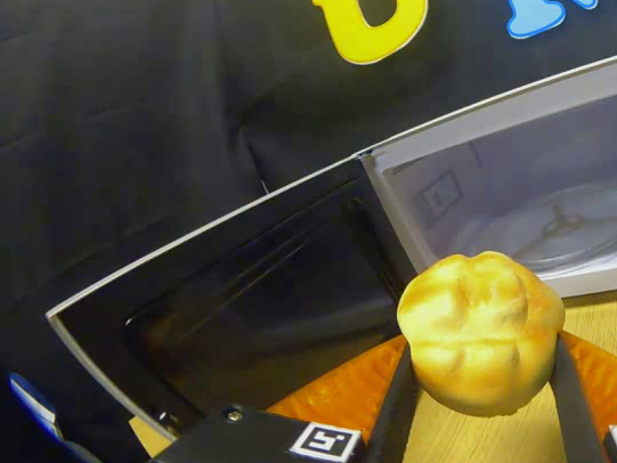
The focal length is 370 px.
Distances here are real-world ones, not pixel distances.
Prompt: If I drew a straight line from the spot at (299, 107) to the spot at (484, 427), how long would it be? Roughly is fine. Reply in plain English.
Response: Just about 89 cm.

Prompt: Which is nearest the camera out of the spot at (299, 107) and the spot at (512, 321)? Reply in plain English.
Response: The spot at (512, 321).

Prompt: the spot at (334, 56) further than 40 cm from cam
Response: yes

